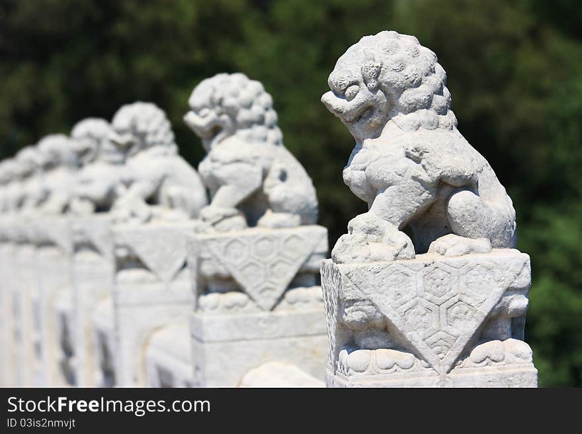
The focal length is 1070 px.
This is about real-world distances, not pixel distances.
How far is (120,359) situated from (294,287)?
2.53m

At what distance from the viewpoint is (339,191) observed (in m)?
16.4

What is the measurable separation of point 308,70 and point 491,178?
13.9 metres

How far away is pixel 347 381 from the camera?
3.66 meters

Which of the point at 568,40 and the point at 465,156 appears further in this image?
the point at 568,40

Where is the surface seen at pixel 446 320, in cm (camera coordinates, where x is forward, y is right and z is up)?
(363, 53, -35)

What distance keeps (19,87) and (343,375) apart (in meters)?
18.5

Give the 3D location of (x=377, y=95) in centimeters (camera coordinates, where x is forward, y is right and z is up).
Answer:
(385, 31, 44)

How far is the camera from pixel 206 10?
814 inches

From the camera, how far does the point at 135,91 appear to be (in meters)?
20.5

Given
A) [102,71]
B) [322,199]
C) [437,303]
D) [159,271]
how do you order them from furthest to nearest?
1. [102,71]
2. [322,199]
3. [159,271]
4. [437,303]

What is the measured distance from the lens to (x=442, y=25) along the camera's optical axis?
58.6 feet

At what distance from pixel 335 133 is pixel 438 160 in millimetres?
13158

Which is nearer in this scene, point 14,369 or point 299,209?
point 299,209

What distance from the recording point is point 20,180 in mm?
14344

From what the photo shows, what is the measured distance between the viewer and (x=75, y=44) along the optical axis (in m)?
21.1

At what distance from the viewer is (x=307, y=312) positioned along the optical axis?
5.84 meters

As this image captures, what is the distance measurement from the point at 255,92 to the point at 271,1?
1678cm

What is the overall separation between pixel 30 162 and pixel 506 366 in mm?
10706

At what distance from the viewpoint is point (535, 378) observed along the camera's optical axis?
3730mm

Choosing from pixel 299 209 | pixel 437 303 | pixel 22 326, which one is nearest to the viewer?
pixel 437 303

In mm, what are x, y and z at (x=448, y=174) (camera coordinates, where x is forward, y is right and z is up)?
(3703, 542, 148)

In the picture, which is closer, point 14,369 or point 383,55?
point 383,55
